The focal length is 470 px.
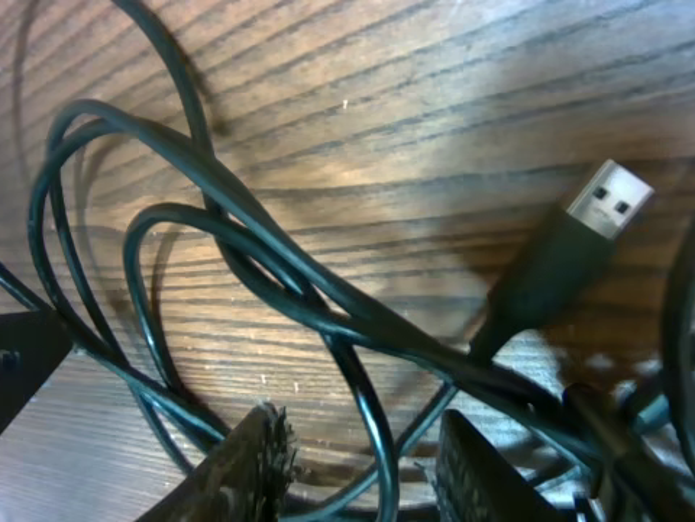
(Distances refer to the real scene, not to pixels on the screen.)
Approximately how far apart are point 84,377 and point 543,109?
0.682 feet

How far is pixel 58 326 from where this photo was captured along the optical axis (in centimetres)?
15.0

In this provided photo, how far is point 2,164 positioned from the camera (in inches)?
7.53

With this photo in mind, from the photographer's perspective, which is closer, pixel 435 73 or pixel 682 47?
pixel 682 47

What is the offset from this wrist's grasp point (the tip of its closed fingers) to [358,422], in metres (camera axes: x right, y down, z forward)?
(0.000, 0.015, 0.050)

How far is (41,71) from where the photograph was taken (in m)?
0.165

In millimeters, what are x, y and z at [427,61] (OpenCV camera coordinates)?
(18, -45, 106)

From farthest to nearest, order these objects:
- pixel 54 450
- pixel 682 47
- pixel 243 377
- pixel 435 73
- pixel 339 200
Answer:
pixel 54 450 > pixel 243 377 > pixel 339 200 > pixel 435 73 > pixel 682 47

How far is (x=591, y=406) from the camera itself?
9.5 cm

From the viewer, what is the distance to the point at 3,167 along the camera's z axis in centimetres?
19.1

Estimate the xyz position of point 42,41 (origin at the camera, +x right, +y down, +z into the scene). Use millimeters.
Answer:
(-102, -74, 161)

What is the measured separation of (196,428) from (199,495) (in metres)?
0.123

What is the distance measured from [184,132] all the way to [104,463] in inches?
6.50

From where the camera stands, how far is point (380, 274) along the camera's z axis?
12.7cm

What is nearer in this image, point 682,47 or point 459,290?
point 682,47

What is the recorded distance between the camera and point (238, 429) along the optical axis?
0.266 feet

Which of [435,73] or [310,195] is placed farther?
[310,195]

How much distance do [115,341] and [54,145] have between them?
7.4 centimetres

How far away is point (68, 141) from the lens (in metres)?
0.147

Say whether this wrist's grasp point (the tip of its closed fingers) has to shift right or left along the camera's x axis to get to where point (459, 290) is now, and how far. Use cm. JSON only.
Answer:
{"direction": "right", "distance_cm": 2.5}

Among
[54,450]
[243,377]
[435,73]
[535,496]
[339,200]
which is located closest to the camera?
[535,496]

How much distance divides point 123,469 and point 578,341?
202mm

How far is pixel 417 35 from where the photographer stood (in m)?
0.105

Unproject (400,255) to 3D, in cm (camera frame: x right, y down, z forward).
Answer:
(1.4, -0.1, 12.2)

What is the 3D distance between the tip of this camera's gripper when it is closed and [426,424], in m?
0.037

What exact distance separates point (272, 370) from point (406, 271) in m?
0.061

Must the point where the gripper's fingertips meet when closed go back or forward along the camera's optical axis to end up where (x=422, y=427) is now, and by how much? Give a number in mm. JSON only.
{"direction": "forward", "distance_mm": 31}
